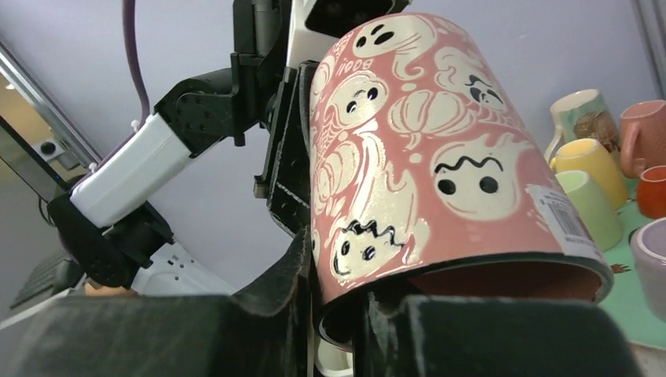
point [537, 195] depth (centimeters) = 8.9
point [34, 30] → point [537, 195] length (centimeters) = 88.5
proximity winner point [280, 68] vs point [603, 214] = point [280, 68]
point [377, 251] depth from viewpoint (centimeters) = 8.6
farthest of point [149, 53] and point [371, 157] = point [149, 53]
depth at point [34, 30] (centimeters) = 63.6
